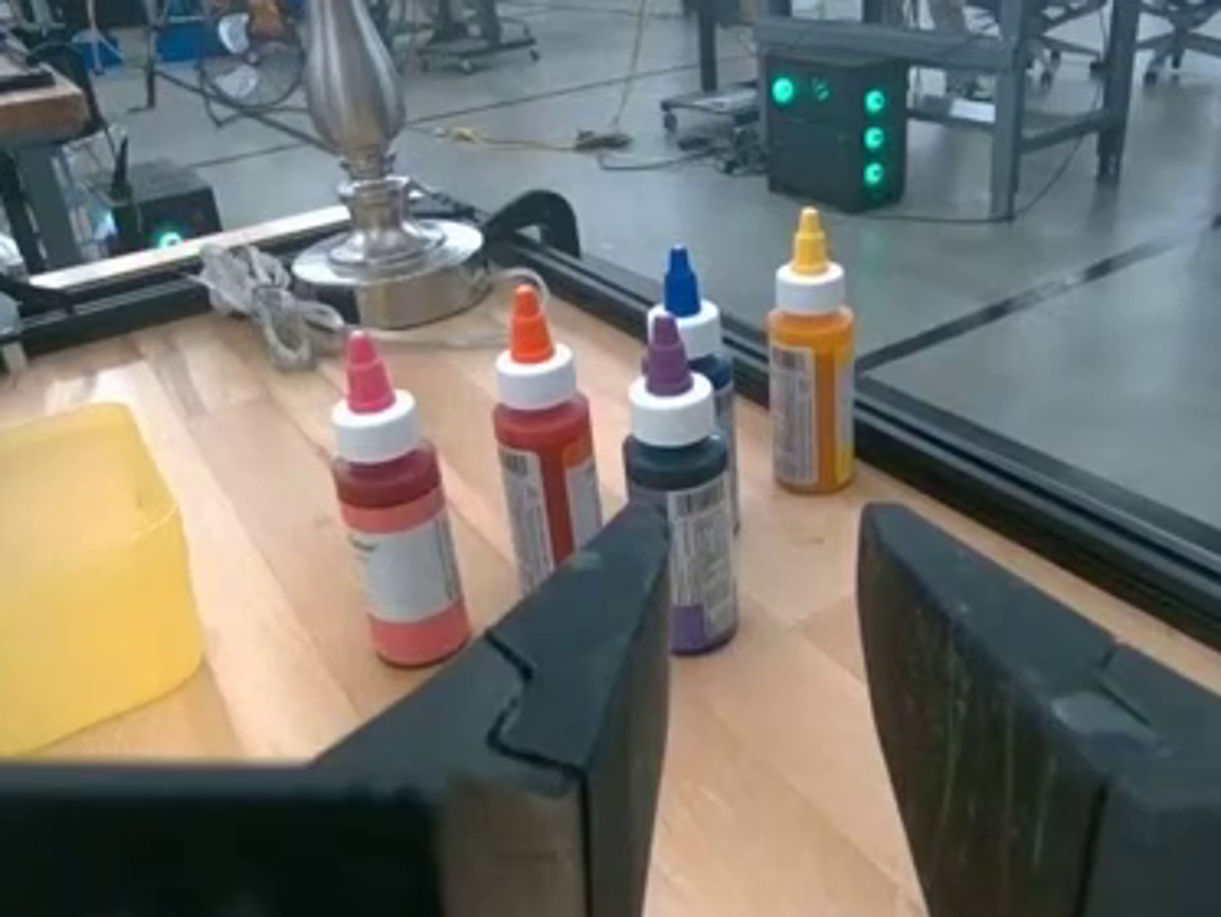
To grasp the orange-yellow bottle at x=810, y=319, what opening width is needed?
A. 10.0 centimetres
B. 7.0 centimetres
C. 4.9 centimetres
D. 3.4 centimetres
D.
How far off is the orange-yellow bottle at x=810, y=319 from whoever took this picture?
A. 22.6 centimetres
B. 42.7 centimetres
B.
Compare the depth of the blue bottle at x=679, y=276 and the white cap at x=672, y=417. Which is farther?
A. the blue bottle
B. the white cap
A.
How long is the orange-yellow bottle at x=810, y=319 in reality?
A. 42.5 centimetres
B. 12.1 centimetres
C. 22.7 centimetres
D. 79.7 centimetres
B.
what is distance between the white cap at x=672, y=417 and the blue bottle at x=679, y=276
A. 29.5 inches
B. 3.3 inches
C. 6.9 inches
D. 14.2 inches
B.
